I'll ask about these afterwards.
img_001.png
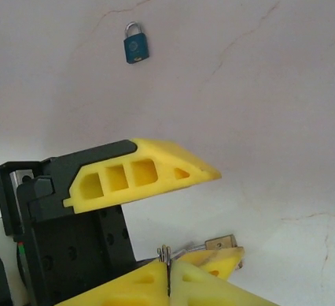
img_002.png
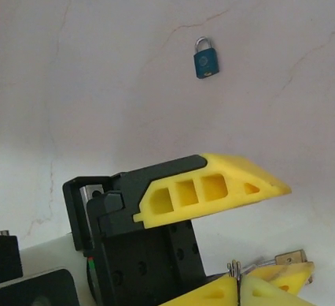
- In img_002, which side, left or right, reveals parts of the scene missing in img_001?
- left
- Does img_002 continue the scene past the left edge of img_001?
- yes
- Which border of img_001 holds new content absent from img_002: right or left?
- right
